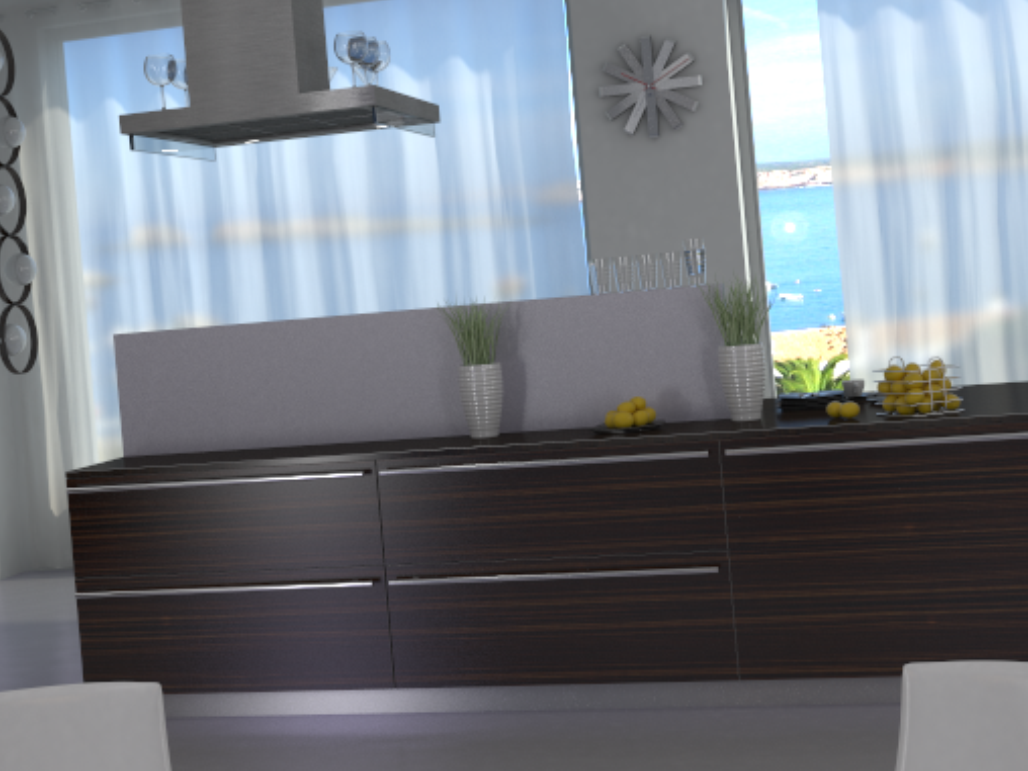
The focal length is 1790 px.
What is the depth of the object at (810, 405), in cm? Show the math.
Edge pixels: (777, 401), (843, 401)
Real size ≈ 22.4 cm
Size in pixels = 843 − 777 = 66 px
Distance from the camera = focal length × real size / size in pixels = 1790 × 22.4 / 66 = 607.5 cm
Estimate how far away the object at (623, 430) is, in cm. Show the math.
Edge pixels: (592, 429), (661, 428)
Real size ≈ 22.5 cm
Size in pixels = √((661 − 592)² + (429 − 428)²) = 69 px
Distance from the camera = focal length × real size / size in pixels = 1790 × 22.5 / 69 = 583.7 cm
